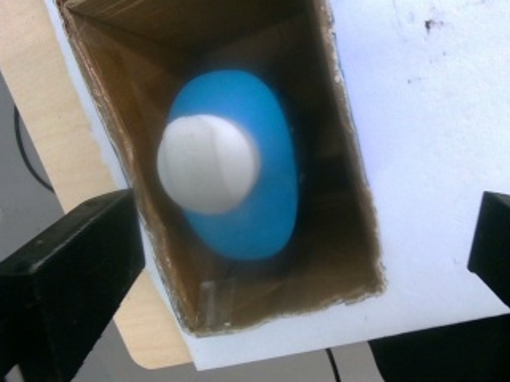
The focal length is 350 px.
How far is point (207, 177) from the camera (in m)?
0.107
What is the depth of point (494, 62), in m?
0.261
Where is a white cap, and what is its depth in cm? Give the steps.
Location: (207, 163)
Endpoints: (158, 164), (258, 164)
Size in the image = 258 - 158 = 100 px
Physical size ≈ 3.2 cm
Distance from the camera = focal length · physical size / size in the image = 350 · 3.2 / 100 = 11.2 cm
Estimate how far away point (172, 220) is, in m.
0.169
